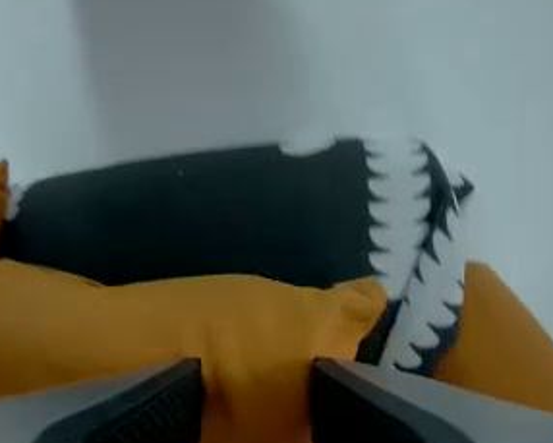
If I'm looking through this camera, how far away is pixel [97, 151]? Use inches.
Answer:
About 12.5 inches from the camera.
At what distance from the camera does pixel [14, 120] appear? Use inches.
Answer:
That's 13.3 inches.
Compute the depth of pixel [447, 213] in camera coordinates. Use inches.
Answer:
Estimated at 7.4 inches.
